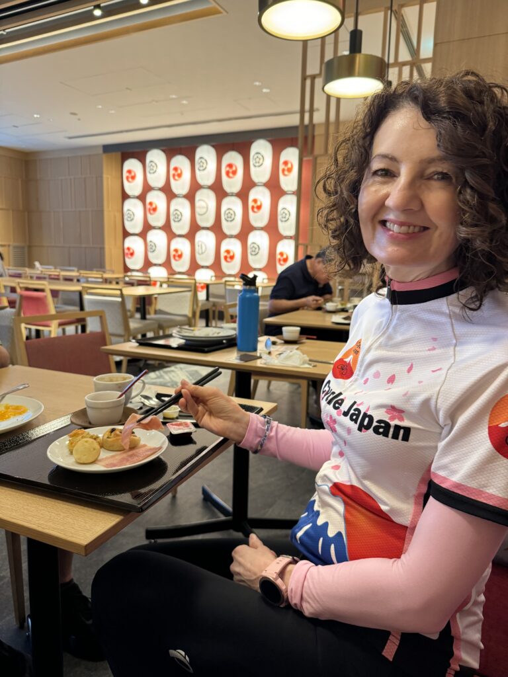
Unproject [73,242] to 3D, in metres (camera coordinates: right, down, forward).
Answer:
(-4.50, -2.40, 11.55)

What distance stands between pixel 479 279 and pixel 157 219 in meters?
10.3

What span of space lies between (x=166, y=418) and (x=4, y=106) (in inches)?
345

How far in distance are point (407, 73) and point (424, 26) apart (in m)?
0.86

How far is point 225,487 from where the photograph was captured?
240cm

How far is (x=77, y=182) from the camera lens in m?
11.2

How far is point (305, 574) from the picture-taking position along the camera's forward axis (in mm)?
715

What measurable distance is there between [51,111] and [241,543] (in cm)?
903

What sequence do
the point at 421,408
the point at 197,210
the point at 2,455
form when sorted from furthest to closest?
the point at 197,210 > the point at 2,455 > the point at 421,408

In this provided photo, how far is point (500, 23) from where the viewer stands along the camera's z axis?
126 inches

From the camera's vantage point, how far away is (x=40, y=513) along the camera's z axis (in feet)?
2.37

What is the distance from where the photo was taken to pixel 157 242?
1067 centimetres

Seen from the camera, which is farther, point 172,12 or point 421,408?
point 172,12

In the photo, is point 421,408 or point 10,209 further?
point 10,209

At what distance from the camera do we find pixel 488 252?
2.22ft

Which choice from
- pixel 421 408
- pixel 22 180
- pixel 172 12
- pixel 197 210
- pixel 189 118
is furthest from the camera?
pixel 22 180

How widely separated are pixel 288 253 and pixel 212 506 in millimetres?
7523

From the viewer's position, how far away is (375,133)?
31.8 inches

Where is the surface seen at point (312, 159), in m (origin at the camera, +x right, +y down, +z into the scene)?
(0.65, -1.99, 5.13)

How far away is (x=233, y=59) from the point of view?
5.48 m

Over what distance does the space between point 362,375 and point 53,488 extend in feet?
1.84

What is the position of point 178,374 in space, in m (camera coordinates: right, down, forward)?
(-0.75, 0.36, 4.64)

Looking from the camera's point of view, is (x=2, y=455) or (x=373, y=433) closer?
(x=373, y=433)
